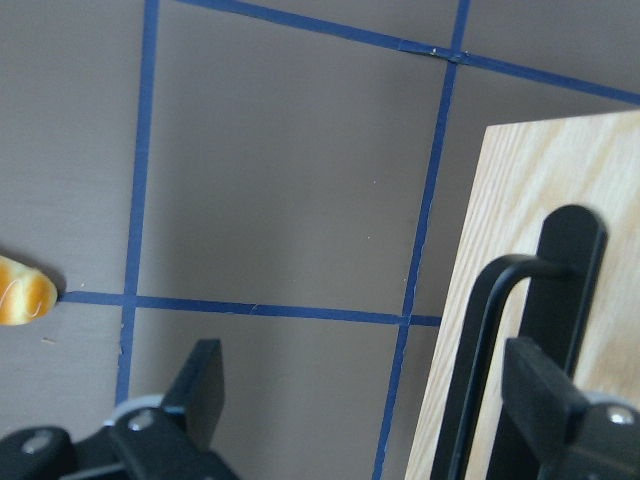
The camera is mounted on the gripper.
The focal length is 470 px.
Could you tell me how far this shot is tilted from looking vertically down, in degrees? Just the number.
16
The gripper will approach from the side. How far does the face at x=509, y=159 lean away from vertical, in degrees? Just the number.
2
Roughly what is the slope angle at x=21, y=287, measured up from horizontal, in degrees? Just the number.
26
